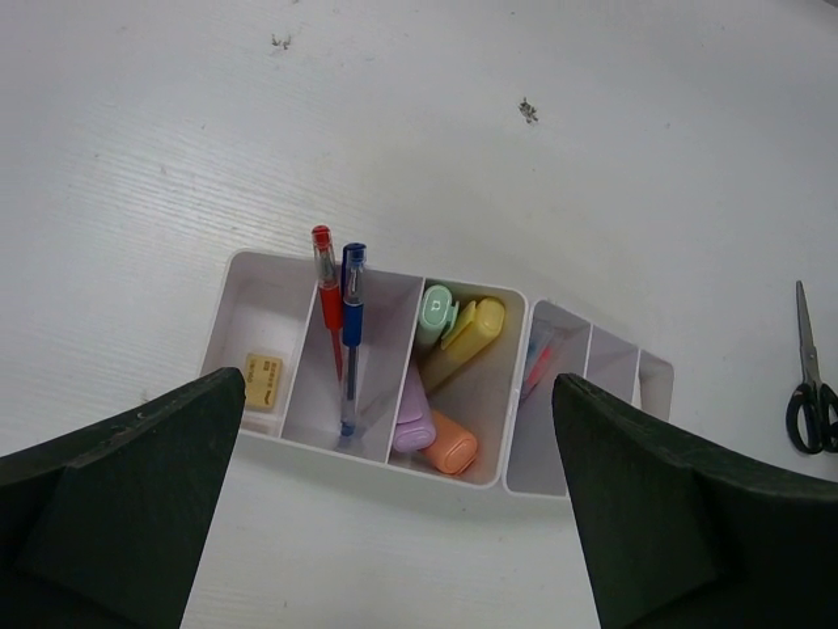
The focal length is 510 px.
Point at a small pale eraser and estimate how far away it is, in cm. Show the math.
Location: (263, 370)
Opposite edges: (257, 408), (265, 355)
Span in the image = √((265 - 257)² + (408 - 355)²) = 54 px
True span ≈ 3.3 cm
Distance from the camera = focal length × true span / span in the image = 510 × 3.3 / 54 = 31.2 cm
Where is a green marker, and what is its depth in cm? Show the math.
Location: (437, 313)
Opposite edges: (419, 315), (453, 322)
Span in the image = √((453 - 419)² + (322 - 315)²) = 35 px
True span ≈ 1.7 cm
Distance from the camera = focal length × true span / span in the image = 510 × 1.7 / 35 = 24.8 cm
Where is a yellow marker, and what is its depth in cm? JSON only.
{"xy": [478, 326], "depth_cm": 25.4}
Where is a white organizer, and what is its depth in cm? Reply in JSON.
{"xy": [269, 307], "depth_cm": 33.8}
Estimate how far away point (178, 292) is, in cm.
32.7
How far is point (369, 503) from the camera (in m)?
0.34
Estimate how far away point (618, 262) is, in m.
0.42
